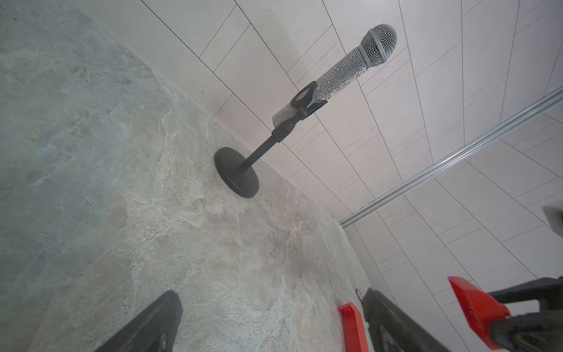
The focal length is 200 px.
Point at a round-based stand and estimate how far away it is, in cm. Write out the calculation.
Pixel: (241, 180)
Opposite edges: (219, 149), (254, 195)
Span in the image = √((254 − 219)² + (195 − 149)²) = 58 px
Physical span ≈ 10.3 cm
Depth = focal length × physical span ÷ span in the image = 200 × 10.3 ÷ 58 = 35.5 cm
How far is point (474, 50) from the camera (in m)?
0.501
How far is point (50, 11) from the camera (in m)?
0.251
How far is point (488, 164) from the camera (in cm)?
70.9
